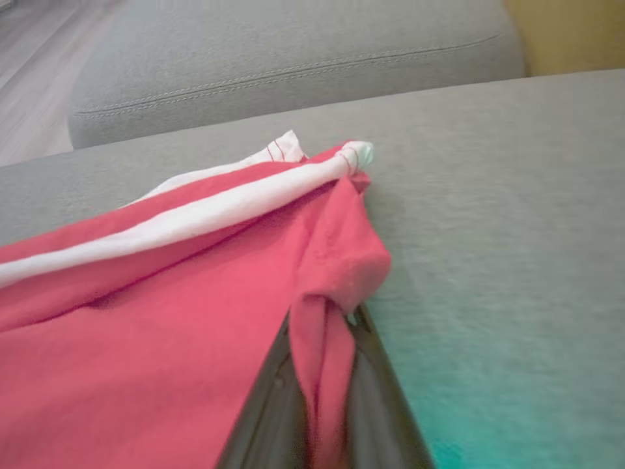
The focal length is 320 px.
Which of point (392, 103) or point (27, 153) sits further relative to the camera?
point (27, 153)

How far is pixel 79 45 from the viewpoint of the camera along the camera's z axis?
1516mm

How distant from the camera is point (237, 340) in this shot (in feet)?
0.324

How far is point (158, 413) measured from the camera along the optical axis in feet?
0.282

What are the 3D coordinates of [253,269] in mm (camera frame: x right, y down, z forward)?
(-22, 13, 121)

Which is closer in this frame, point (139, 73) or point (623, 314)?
point (623, 314)

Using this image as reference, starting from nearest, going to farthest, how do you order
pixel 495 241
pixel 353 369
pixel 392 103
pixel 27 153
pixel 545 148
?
pixel 353 369 → pixel 495 241 → pixel 545 148 → pixel 392 103 → pixel 27 153

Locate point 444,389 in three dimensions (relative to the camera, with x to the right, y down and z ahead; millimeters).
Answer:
(42, 49, 97)

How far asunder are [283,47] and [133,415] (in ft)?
1.190

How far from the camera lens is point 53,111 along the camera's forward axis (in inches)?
45.82

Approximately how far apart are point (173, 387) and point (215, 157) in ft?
0.470

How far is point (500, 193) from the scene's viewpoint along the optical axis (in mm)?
146

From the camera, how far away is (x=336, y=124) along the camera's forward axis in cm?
20.3

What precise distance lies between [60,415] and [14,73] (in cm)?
201.9

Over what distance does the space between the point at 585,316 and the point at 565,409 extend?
0.034 meters

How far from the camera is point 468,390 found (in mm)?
96

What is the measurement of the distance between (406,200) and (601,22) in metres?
0.331

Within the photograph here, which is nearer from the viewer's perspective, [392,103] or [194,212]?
[194,212]

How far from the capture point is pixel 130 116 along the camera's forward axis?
1.209 ft

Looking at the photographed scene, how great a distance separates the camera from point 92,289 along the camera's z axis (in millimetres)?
123

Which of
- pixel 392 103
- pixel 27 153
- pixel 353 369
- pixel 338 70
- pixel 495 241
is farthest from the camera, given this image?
pixel 27 153

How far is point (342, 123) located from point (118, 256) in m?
0.144

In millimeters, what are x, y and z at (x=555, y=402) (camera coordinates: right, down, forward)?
(74, 51, 90)
